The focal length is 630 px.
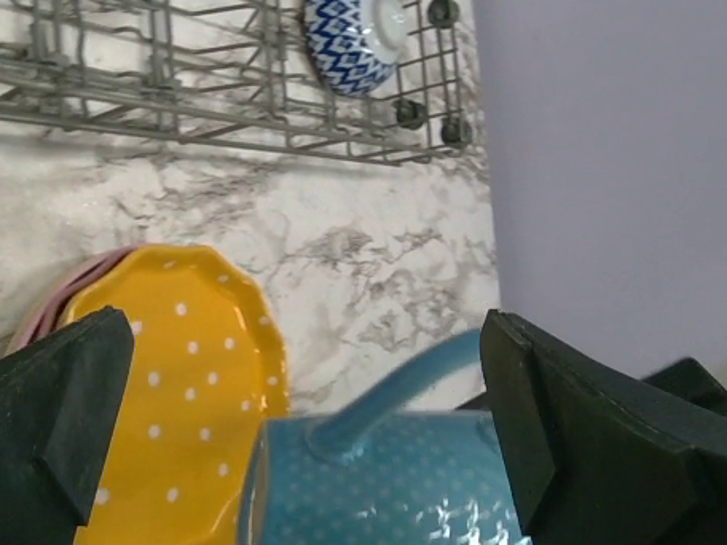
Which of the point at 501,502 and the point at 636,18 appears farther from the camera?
the point at 636,18

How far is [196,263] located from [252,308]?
0.190 feet

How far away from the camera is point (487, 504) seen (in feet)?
0.619

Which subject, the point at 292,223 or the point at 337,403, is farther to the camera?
the point at 337,403

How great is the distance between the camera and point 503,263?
900 mm

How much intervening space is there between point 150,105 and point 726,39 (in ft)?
2.215

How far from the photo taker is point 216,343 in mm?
404

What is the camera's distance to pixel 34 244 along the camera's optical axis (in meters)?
0.353

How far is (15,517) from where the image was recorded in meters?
0.093

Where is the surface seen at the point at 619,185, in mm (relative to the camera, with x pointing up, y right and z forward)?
(111, 325, 806)

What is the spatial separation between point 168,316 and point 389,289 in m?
0.318

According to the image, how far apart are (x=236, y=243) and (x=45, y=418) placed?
386mm

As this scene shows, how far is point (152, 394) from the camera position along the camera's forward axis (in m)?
0.357

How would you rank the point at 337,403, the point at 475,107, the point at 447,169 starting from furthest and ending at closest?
the point at 475,107 > the point at 447,169 > the point at 337,403

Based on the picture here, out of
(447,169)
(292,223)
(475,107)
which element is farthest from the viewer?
(475,107)

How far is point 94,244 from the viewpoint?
0.384m

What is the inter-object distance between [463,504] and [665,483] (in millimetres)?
125

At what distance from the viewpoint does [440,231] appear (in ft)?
2.463

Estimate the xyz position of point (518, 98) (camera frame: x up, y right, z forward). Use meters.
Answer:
(0.243, 0.215, 0.869)

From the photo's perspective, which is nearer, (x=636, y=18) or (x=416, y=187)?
(x=416, y=187)

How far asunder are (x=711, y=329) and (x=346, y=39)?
553 millimetres

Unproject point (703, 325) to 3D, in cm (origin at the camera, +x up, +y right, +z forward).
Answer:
(-6.3, 40.6, 76.5)

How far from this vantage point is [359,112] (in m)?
0.622
